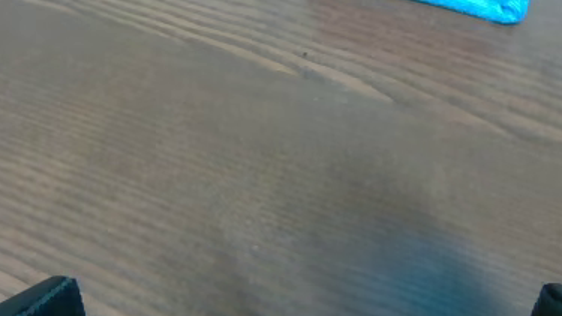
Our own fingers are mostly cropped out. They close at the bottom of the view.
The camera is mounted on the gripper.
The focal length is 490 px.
- Would you say the blue cloth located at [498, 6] is less than 13 centimetres from the gripper's fingertips? True or false?
- false
